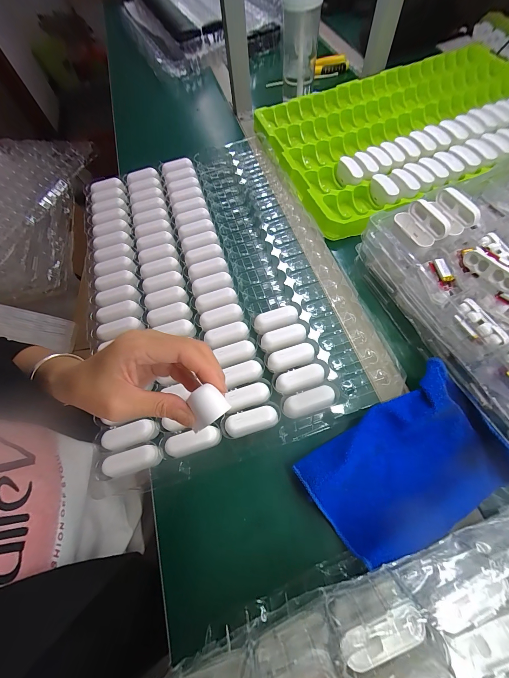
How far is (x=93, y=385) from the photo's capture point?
0.198 meters

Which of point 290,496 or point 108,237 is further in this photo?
point 108,237

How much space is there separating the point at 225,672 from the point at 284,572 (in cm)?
8.7

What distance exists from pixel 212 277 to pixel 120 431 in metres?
0.246

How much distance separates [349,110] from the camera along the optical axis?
22.40 inches

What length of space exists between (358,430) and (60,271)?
0.966 meters

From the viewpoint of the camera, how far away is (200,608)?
0.846 feet

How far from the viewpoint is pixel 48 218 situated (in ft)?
2.819

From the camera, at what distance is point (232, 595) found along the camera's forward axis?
0.260 m

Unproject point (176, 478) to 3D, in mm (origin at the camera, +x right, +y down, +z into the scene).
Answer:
(-94, 167, 312)

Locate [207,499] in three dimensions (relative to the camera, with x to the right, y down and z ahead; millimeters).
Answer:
(-55, 187, 302)

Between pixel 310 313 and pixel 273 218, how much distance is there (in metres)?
0.215

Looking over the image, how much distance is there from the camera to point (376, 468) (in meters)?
0.292

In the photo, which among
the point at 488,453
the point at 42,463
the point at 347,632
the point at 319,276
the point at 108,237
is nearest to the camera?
the point at 347,632

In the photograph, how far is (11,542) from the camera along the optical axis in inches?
7.24

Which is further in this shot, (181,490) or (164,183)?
(164,183)

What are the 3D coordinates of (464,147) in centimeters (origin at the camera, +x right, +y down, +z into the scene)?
(38.0, -34.6, 47.0)

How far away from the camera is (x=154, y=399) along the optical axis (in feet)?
0.662

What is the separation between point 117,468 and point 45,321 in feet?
2.184

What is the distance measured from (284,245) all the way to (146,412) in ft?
1.169

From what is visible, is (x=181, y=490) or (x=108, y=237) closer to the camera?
(x=181, y=490)

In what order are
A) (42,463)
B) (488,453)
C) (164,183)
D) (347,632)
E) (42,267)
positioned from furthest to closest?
1. (42,267)
2. (164,183)
3. (488,453)
4. (42,463)
5. (347,632)

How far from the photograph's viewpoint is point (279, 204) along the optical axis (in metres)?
0.500
